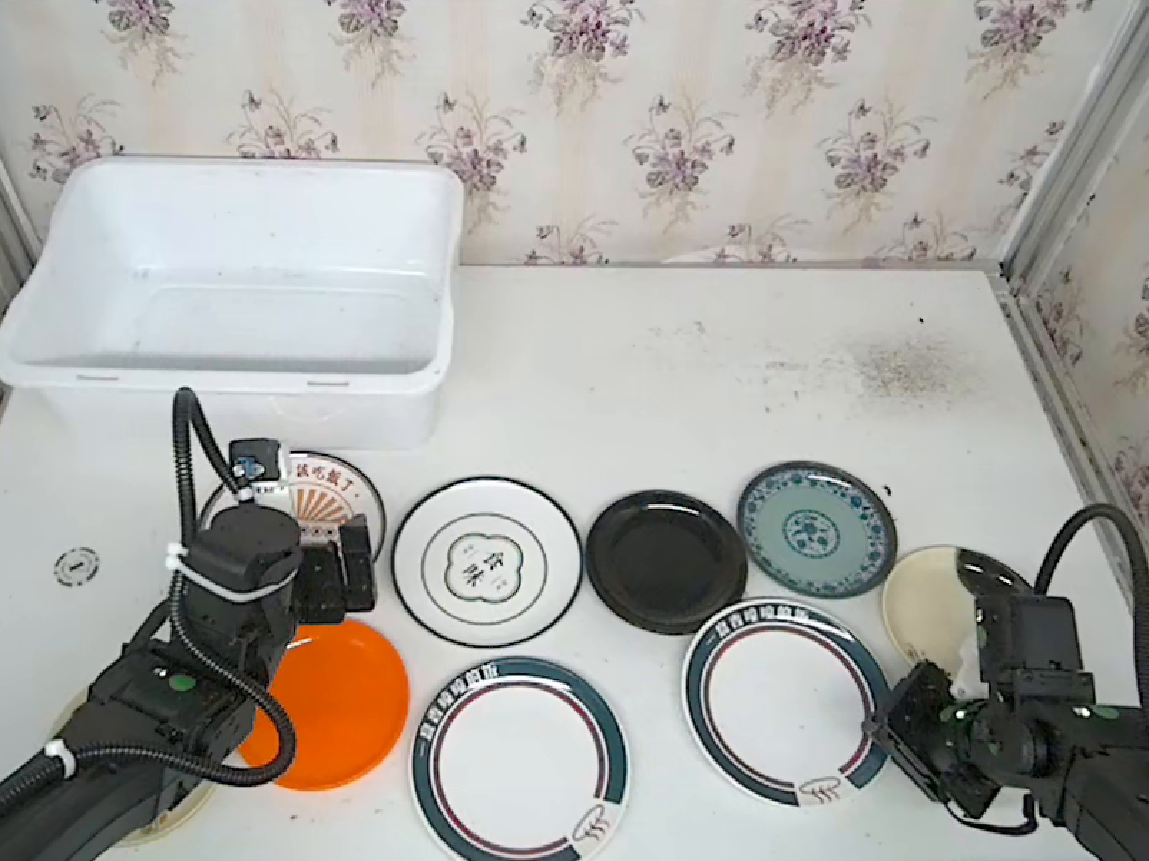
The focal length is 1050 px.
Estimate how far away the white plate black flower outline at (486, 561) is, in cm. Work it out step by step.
Physical span ≈ 17.7 cm
Endpoints: (420, 496), (551, 626)
Apparent span = √((551 - 420)² + (626 - 496)²) = 185 px
Distance = focal length · physical span / apparent span = 1050 · 17.7 / 185 = 100.5 cm
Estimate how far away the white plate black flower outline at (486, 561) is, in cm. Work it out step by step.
Physical span ≈ 17.6 cm
Endpoints: (421, 626), (550, 496)
Apparent span = √((550 - 421)² + (626 - 496)²) = 183 px
Distance = focal length · physical span / apparent span = 1050 · 17.6 / 183 = 101.0 cm
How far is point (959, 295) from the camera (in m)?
1.24
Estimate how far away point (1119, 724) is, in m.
0.63
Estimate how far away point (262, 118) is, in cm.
115.8
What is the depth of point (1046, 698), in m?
0.68
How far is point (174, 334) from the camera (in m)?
1.15
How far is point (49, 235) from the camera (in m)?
1.07
